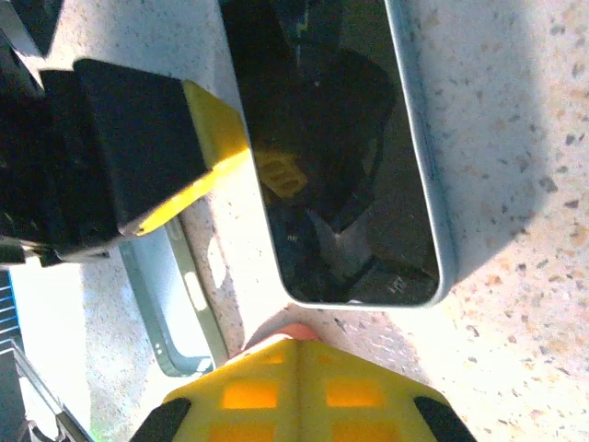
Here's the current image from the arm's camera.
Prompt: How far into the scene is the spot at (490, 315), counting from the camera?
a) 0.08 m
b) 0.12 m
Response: b)

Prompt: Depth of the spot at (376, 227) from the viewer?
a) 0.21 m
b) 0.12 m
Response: b)

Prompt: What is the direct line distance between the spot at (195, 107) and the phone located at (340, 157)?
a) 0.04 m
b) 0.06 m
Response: b)

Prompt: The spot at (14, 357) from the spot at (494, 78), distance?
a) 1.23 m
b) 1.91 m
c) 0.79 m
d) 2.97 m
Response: c)

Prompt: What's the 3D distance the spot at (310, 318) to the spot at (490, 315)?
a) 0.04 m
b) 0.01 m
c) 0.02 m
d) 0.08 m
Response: d)

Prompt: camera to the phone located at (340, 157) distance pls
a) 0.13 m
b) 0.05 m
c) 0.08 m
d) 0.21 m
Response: a)

